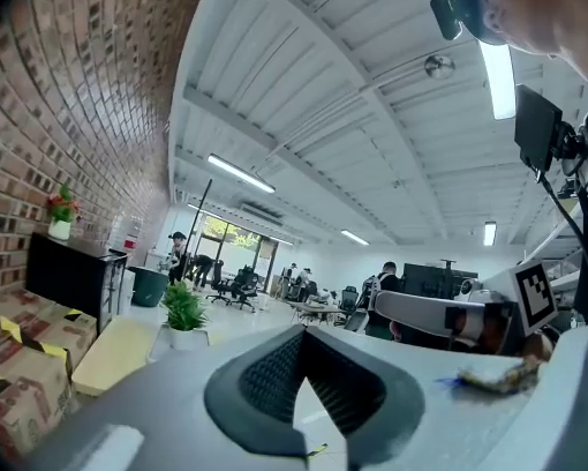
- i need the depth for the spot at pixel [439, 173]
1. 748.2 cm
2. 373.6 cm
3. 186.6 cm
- 3. 186.6 cm
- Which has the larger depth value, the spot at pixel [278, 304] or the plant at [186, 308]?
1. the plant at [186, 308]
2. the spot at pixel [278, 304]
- 2. the spot at pixel [278, 304]
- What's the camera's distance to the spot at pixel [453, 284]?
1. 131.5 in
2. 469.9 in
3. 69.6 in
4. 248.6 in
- 3. 69.6 in
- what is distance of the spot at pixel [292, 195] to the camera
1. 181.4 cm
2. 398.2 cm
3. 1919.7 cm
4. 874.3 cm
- 2. 398.2 cm
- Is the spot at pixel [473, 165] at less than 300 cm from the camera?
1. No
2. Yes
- 2. Yes
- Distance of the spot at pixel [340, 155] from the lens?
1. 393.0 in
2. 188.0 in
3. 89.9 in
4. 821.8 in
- 3. 89.9 in
